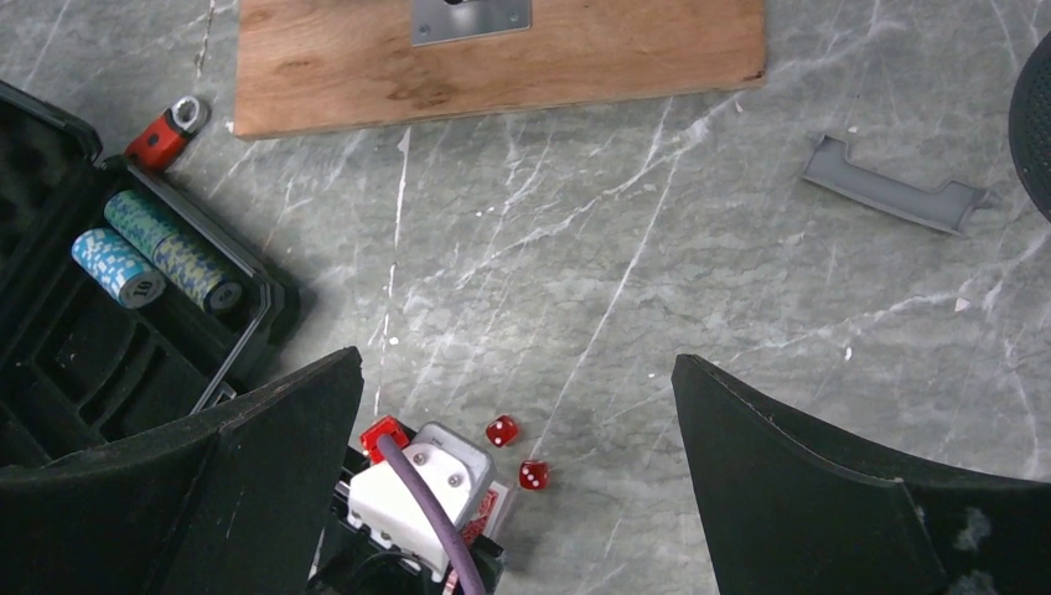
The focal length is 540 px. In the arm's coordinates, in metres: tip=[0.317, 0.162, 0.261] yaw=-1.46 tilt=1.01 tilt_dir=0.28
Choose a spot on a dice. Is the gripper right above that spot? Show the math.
Dice: at (534, 467)
Spot straight below the gripper: (617, 362)
Error right in the picture: about -0.058 m
Error up in the picture: about -0.075 m
Picture right, in the arm's axes = (cos(yaw), sin(yaw)) = (cos(-1.46), sin(-1.46)) = (0.111, -0.994)
Picture up, in the arm's axes = (-sin(yaw), cos(yaw)) = (0.994, 0.111)
Move = error right * picture right + error up * picture up = -0.058 * (0.111, -0.994) + (-0.075) * (0.994, 0.111) = (-0.081, 0.049) m
New position = tip + move = (0.317, 0.162) + (-0.081, 0.049) = (0.236, 0.211) m
Length of the move = sqrt((-0.081)^2 + 0.049^2) = 0.095 m
Lined up (within 0.02 m)? 0.095 >= 0.02, so no
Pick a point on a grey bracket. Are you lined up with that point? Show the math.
Grey bracket: at (940, 210)
Spot straight below the gripper: (617, 362)
Error right in the picture: about 0.210 m
Error up in the picture: about 0.098 m
Picture right, in the arm's axes = (cos(yaw), sin(yaw)) = (cos(-1.46), sin(-1.46)) = (0.111, -0.994)
Picture up, in the arm's axes = (-sin(yaw), cos(yaw)) = (0.994, 0.111)
Move = error right * picture right + error up * picture up = 0.210 * (0.111, -0.994) + 0.098 * (0.994, 0.111) = (0.121, -0.198) m
New position = tip + move = (0.317, 0.162) + (0.121, -0.198) = (0.438, -0.036) m
Length of the move = sqrt(0.121^2 + (-0.198)^2) = 0.232 m
Lined up (within 0.02 m)? 0.232 >= 0.02, so no
